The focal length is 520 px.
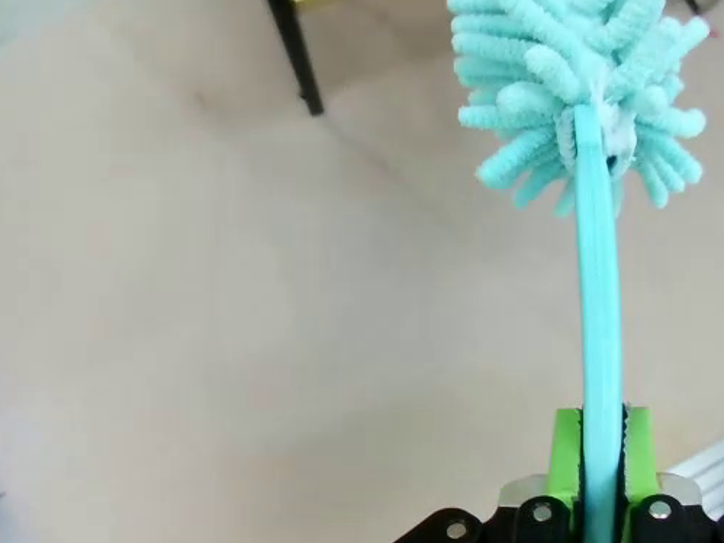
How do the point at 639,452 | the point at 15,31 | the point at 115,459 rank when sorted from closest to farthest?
the point at 639,452
the point at 115,459
the point at 15,31

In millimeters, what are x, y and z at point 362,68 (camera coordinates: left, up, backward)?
(1, 170, -418)

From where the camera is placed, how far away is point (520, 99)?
14.1cm

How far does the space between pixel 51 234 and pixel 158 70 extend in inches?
6.85

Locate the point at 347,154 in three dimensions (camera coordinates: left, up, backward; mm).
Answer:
(12, 95, -419)

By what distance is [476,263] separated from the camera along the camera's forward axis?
41.1 centimetres

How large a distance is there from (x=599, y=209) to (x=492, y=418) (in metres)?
0.31

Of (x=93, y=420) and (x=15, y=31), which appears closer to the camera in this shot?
(x=93, y=420)

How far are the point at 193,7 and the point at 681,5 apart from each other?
0.50 metres

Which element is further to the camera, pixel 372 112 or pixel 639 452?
pixel 372 112

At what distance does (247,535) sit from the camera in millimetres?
389

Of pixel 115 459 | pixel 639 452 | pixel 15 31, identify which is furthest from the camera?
pixel 15 31

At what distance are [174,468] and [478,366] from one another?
0.864ft

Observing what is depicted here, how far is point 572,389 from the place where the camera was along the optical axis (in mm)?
401

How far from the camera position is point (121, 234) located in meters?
0.41

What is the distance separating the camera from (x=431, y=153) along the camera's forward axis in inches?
16.47

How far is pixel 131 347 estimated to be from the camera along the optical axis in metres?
0.40

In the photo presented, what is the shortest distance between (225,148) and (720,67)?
509mm

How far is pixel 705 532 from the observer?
3.21 inches

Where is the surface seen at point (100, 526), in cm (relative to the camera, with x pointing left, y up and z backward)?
(23.5, -22.0, -38.7)

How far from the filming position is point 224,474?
0.39 m

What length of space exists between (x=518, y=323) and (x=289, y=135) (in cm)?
24.1

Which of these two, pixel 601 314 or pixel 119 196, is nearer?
pixel 601 314
